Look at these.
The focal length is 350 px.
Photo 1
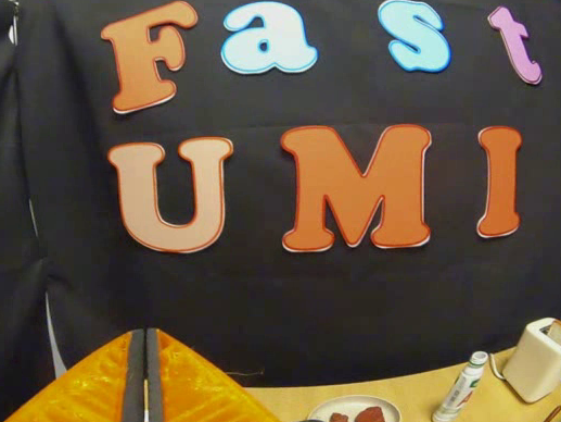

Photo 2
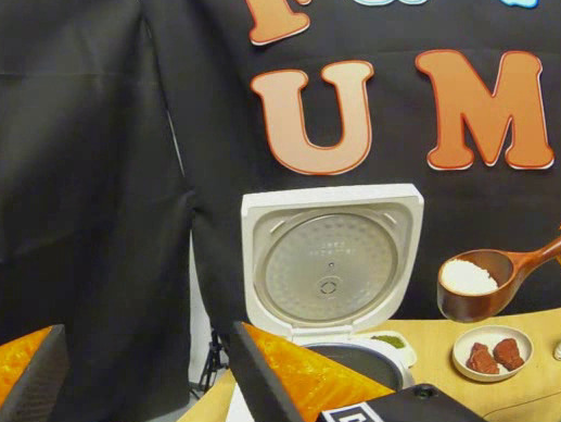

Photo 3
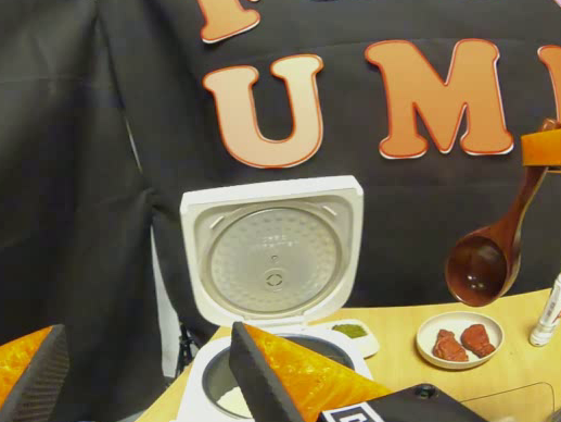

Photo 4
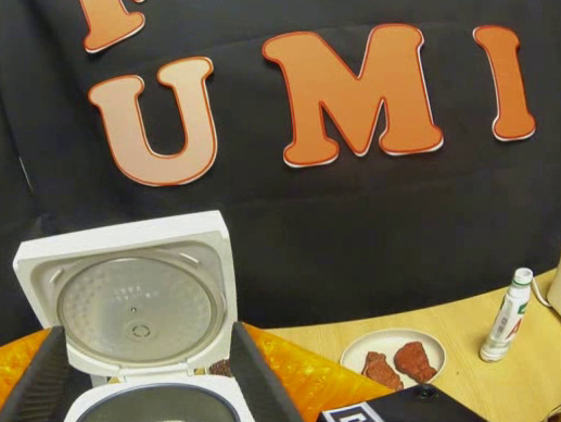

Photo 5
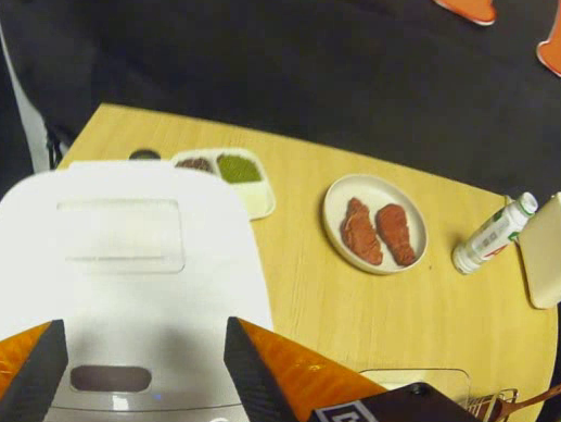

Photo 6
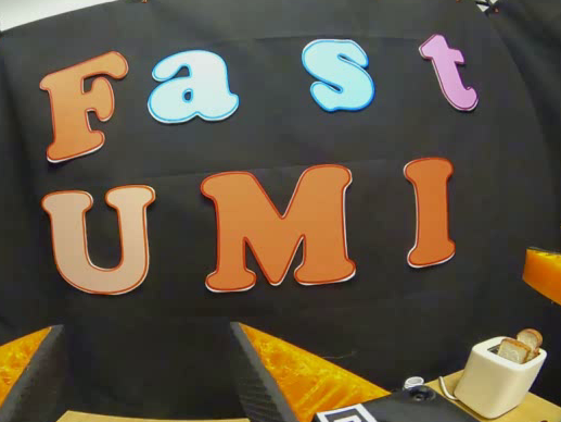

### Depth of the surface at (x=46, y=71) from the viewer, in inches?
32in

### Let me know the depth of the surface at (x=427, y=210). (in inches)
34in

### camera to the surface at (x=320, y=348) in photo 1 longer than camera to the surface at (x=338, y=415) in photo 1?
Yes

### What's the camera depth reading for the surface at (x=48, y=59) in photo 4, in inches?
28in

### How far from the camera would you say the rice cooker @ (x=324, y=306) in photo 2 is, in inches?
20in

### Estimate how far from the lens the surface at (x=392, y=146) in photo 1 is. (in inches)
31in

